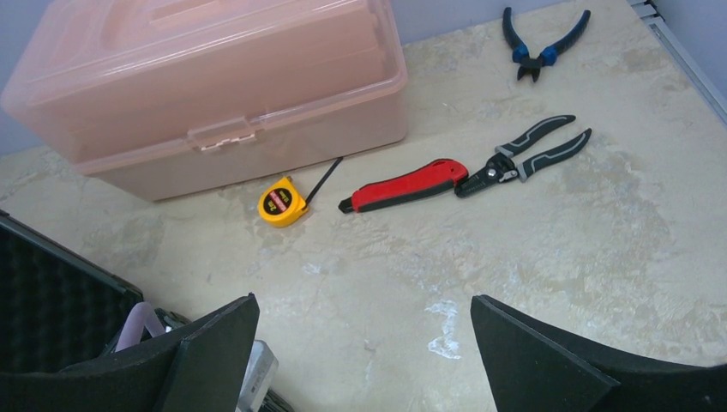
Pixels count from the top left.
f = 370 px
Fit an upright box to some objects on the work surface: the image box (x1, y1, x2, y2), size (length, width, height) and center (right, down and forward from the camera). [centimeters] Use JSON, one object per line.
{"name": "red utility knife", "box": [339, 159, 468, 214], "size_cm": [15.4, 3.7, 2.2], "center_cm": [4.8, -1.9, 45.5]}
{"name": "yellow tape measure", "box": [258, 157, 343, 227], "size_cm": [11.5, 5.7, 2.2], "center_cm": [-8.3, -1.9, 49.1]}
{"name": "blue pliers", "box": [502, 7, 591, 82], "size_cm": [12.2, 11.3, 2.0], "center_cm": [24.6, -22.3, 51.3]}

